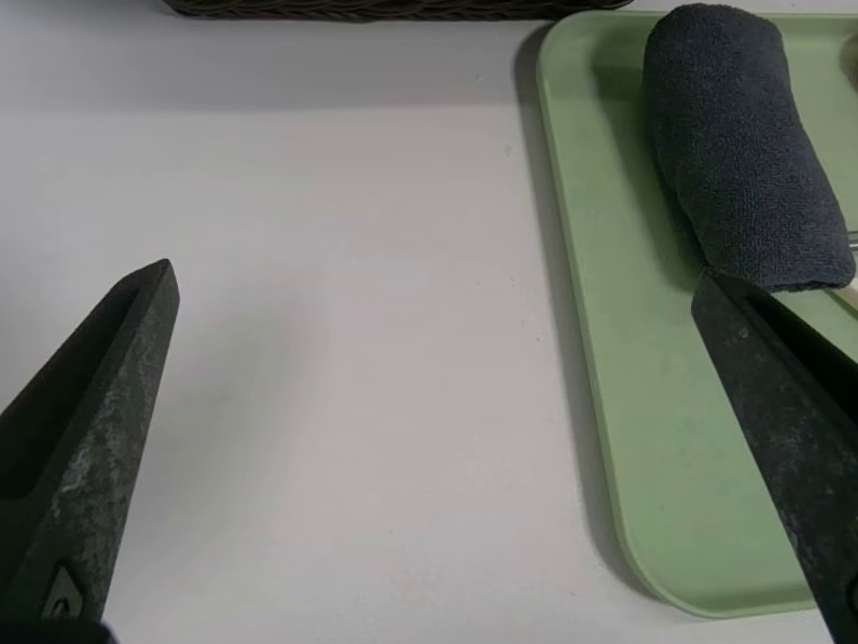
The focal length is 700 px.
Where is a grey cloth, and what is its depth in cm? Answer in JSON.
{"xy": [742, 170], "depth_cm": 27.5}
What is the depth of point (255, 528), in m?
0.254
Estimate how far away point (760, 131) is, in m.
0.276
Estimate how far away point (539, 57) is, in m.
0.322
